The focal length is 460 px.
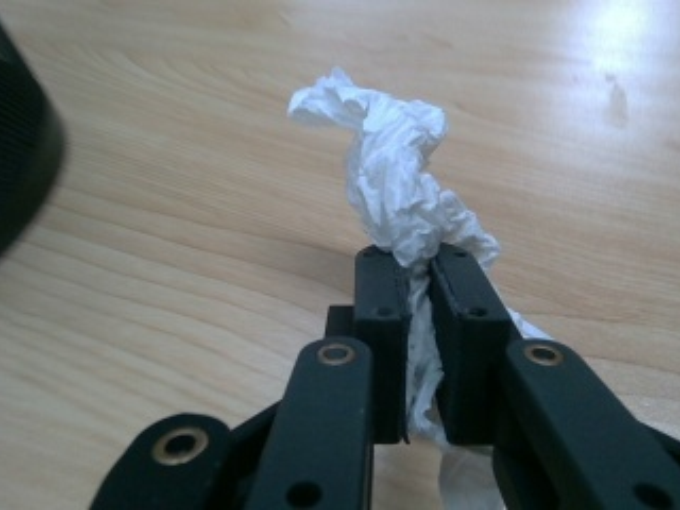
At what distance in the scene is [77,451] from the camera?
0.463 feet

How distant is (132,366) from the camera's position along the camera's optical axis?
0.511 ft

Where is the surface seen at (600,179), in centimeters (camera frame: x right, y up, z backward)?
(10.3, 3.0, -17.5)

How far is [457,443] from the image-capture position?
0.267 ft

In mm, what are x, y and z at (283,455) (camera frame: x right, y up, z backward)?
(-6, -23, -52)

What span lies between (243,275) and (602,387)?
0.432 feet

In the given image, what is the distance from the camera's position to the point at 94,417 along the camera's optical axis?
147mm

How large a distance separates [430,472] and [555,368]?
0.227 ft

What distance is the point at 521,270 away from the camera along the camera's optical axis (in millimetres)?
156

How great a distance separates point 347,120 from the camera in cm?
13.2

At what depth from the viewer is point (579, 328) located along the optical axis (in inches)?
5.55

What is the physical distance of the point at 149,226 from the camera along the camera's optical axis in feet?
0.634

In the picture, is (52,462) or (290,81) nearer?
(52,462)

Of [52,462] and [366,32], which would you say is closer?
[52,462]

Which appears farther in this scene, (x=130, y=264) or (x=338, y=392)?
(x=130, y=264)

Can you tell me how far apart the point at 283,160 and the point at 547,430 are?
17.1 centimetres

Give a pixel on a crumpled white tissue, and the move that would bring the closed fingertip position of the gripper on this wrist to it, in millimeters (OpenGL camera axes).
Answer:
(396,168), offset (-3, 27, 3)

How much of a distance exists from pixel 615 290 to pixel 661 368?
28 mm
